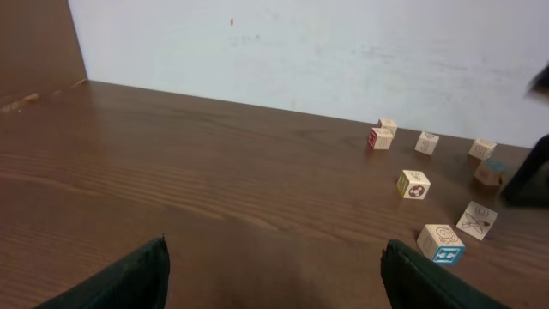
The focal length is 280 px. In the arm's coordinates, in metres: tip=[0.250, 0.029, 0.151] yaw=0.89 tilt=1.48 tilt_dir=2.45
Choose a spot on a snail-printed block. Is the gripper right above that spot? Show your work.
Snail-printed block: pixel (439, 241)
Where the gripper would land: below the image
Error right in the image: about 0.186 m
Error up in the image: about 0.135 m
Image right, in the arm's axes = (cos(yaw), sin(yaw)) = (cos(0.89), sin(0.89)) = (0.629, 0.777)
Image up, in the arm's axes = (-sin(yaw), cos(yaw)) = (-0.777, 0.629)
Move = error right * image right + error up * image up = 0.186 * (0.629, 0.777) + 0.135 * (-0.777, 0.629) = (0.012, 0.229) m
Goal = tip + move = (0.250, 0.029) + (0.012, 0.229) = (0.262, 0.258) m
Distance to move = sqrt(0.012^2 + 0.229^2) = 0.229 m
Lined up (within 0.02 m)? 0.229 >= 0.02, so no
